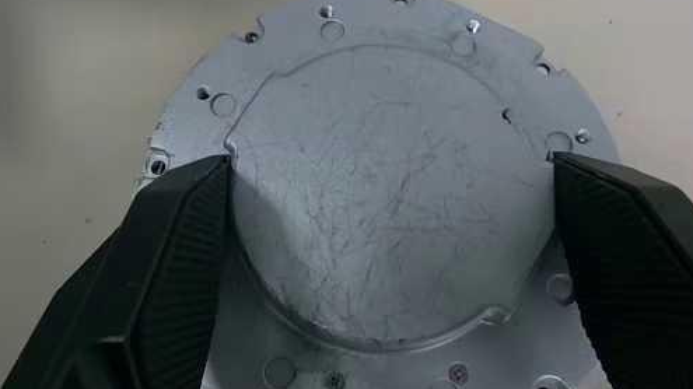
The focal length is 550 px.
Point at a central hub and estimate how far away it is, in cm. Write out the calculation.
Location: (392, 197)
Edges: (235, 213), (551, 177)
Apparent size = √((551 - 235)² + (213 - 177)²) = 318 px
Physical size ≈ 5.5 cm
Distance from the camera = focal length · physical size / apparent size = 550 · 5.5 / 318 = 9.5 cm
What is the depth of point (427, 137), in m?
0.097
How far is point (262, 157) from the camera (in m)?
0.096
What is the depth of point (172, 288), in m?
0.066
